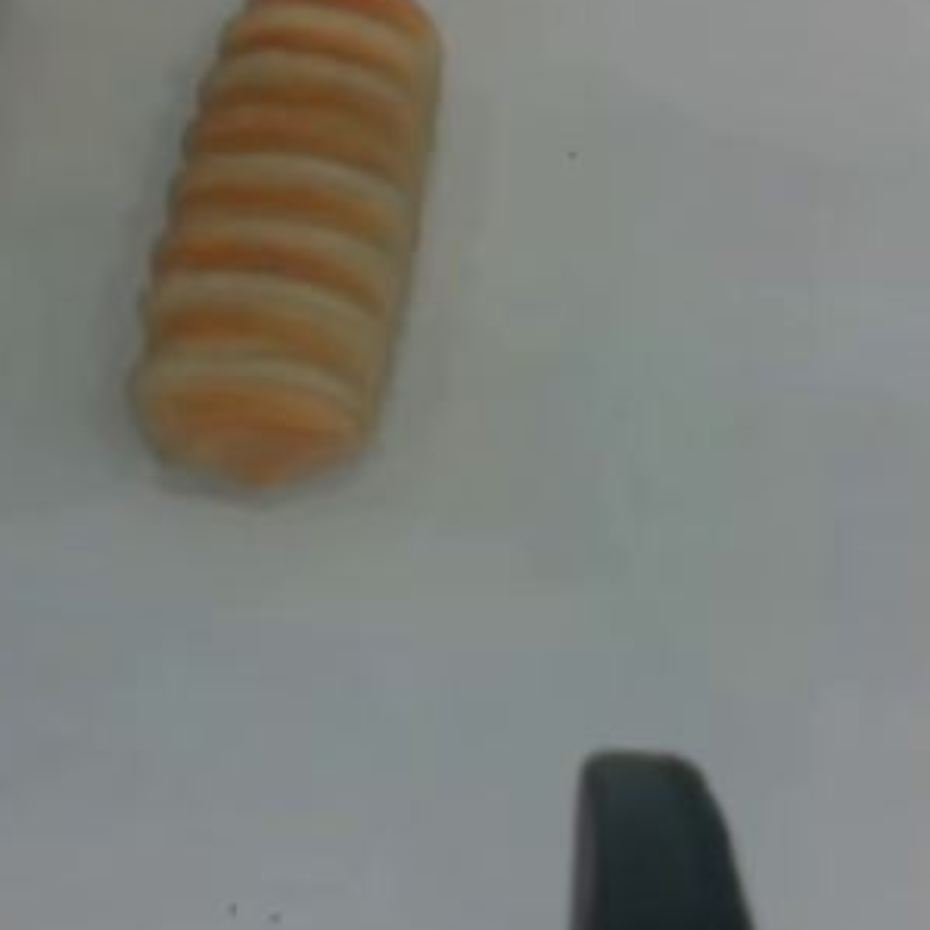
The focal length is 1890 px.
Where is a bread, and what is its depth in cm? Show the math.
Pixel: (284, 219)
Endpoints: (168, 201), (414, 255)
Size in the image = √((414 - 168)² + (255 - 201)²) = 252 px
Physical size ≈ 6.4 cm
Distance from the camera = focal length · physical size / size in the image = 1890 · 6.4 / 252 = 48.0 cm
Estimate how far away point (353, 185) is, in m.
0.472
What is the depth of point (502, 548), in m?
0.473
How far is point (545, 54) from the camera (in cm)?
54.0
